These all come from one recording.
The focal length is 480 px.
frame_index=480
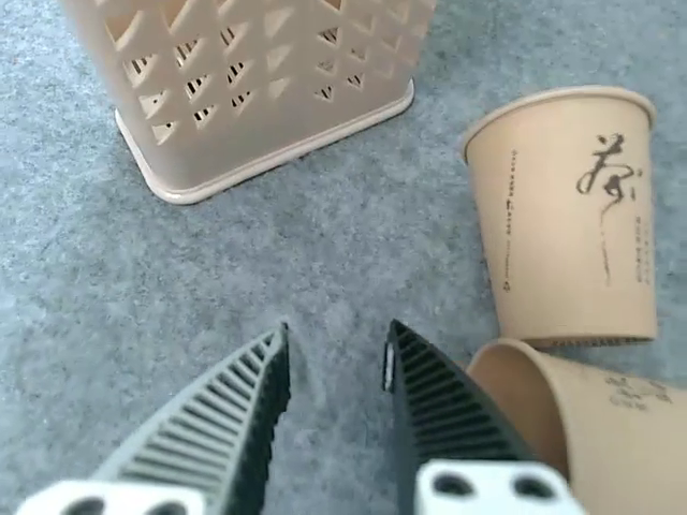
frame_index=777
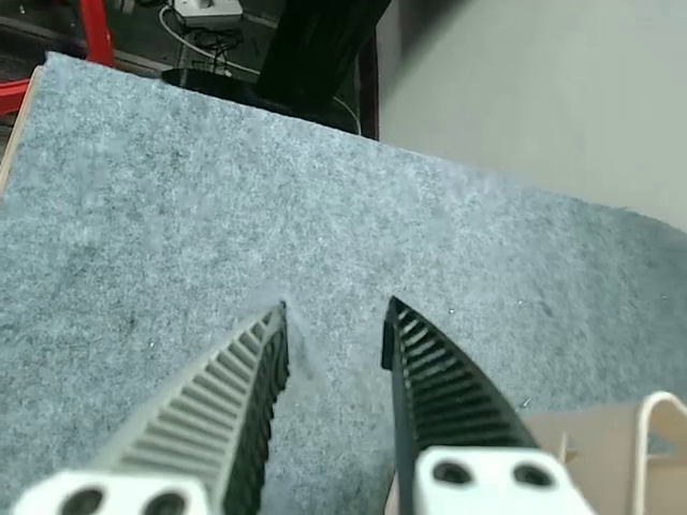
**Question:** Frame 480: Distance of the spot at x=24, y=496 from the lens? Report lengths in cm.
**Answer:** 17.6

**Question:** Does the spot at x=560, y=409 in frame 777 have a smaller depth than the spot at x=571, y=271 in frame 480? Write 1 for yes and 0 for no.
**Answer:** 0

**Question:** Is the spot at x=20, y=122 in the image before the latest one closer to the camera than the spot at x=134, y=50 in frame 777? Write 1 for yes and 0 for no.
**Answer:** 1

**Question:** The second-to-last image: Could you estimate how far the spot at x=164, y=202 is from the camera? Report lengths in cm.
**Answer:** 22.3

